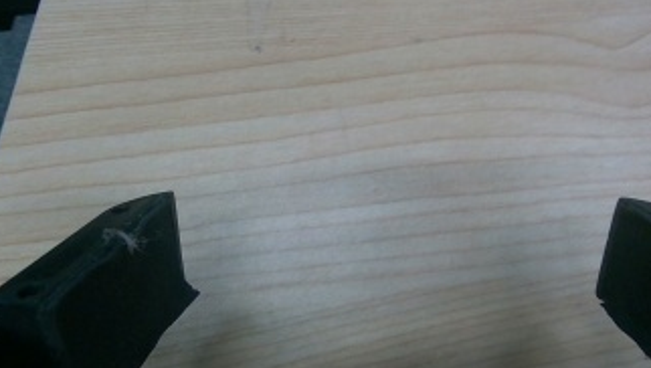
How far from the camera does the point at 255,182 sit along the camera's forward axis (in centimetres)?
13.1

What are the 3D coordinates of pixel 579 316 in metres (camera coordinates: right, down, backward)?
(0.063, 0.033, -0.105)

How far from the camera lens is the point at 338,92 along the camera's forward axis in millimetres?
146

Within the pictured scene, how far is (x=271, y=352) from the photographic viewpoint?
10.7 cm

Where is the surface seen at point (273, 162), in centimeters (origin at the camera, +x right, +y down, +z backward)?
(-1.5, -0.6, -13.4)

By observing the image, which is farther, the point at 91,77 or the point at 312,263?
the point at 91,77

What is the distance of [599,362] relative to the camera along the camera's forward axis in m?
0.099

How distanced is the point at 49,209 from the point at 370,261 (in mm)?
96

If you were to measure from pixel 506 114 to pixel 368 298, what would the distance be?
7.3 cm

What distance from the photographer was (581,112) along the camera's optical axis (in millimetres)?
134

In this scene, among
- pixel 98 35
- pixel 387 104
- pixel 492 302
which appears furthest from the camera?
pixel 98 35

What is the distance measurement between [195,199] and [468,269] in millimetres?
80

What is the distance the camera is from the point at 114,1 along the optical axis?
176mm

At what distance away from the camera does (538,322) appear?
105mm

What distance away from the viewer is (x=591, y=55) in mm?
145

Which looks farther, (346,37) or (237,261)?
(346,37)

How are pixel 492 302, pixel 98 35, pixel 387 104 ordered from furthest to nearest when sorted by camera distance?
pixel 98 35
pixel 387 104
pixel 492 302

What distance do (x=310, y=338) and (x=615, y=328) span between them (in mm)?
75

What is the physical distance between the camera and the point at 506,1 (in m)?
0.161

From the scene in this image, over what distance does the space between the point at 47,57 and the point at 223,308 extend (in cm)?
11.7

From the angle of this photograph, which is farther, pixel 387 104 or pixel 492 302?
pixel 387 104

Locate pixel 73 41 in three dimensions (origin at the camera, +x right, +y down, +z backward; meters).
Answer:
(-0.092, -0.052, -0.166)
